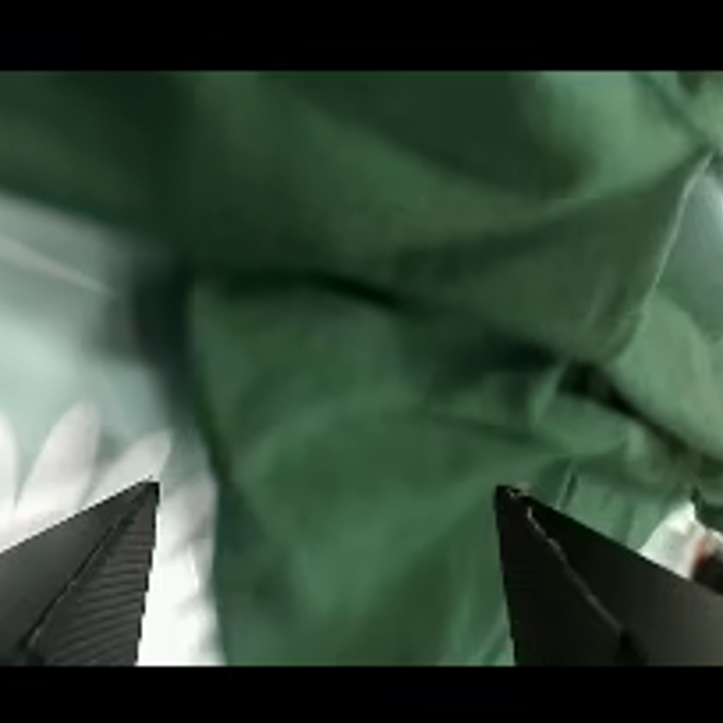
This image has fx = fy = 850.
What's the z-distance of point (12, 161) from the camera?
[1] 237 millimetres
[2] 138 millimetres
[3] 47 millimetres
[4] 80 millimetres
2
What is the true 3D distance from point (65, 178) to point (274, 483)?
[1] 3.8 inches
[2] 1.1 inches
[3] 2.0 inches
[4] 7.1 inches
1
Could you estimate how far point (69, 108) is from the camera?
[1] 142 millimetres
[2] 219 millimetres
1
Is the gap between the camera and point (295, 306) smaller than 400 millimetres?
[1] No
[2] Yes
2
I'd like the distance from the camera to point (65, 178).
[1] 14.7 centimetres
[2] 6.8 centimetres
1
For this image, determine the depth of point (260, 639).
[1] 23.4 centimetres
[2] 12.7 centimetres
1
